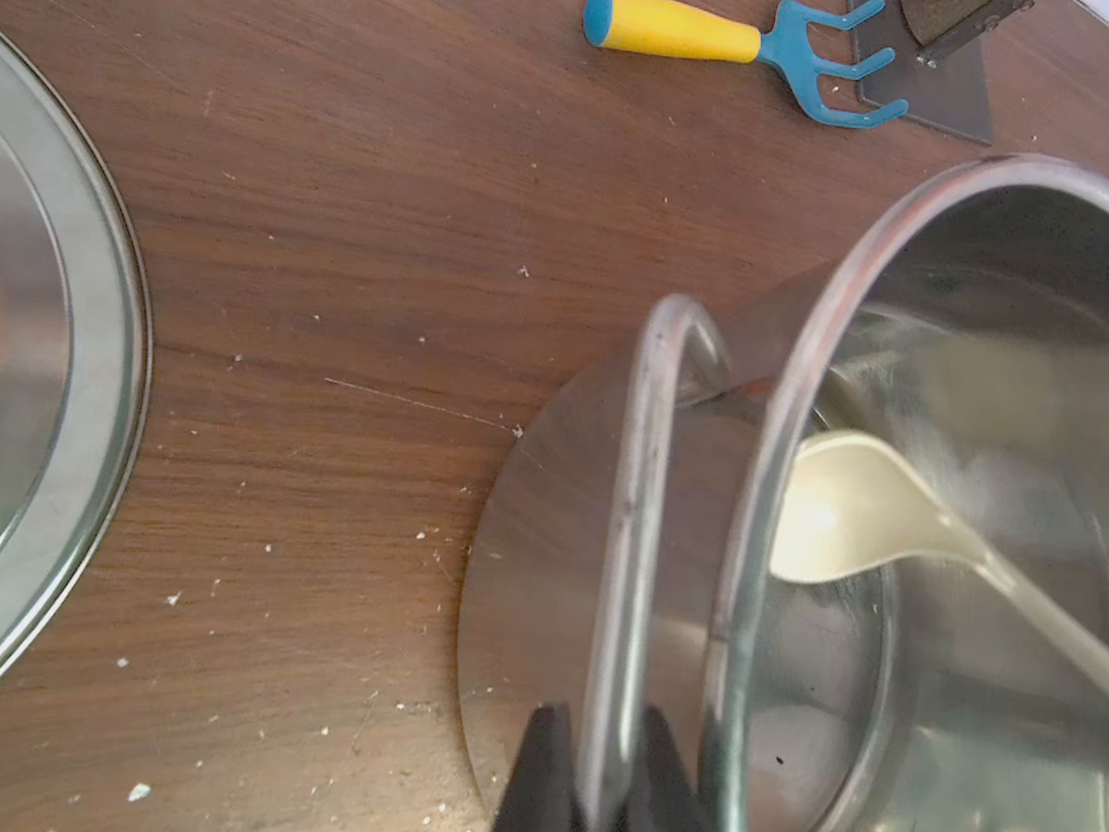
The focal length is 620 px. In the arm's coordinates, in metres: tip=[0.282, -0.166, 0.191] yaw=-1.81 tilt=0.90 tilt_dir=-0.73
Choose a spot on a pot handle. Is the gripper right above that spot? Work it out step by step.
Pot handle: at (638, 489)
Where the gripper would land: (362, 612)
Gap right in the picture ≈ -0.004 m
Gap up in the picture ≈ 0.028 m
Picture right, in the arm's axes = (cos(yaw), sin(yaw)) = (cos(-1.81), sin(-1.81)) = (-0.237, -0.972)
Picture up, in the arm's axes = (-sin(yaw), cos(yaw)) = (0.972, -0.237)
Move = gap right × picture right + gap up × picture up = -0.004 × (-0.237, -0.972) + 0.028 × (0.972, -0.237) = (0.028, -0.003) m
Goal = tip + move = (0.282, -0.166) + (0.028, -0.003) = (0.310, -0.169) m
Length of the move = √(0.028² + (-0.003)²) = 0.028 m
Lined up (within 0.02 m)? 0.028 ≥ 0.02, so no
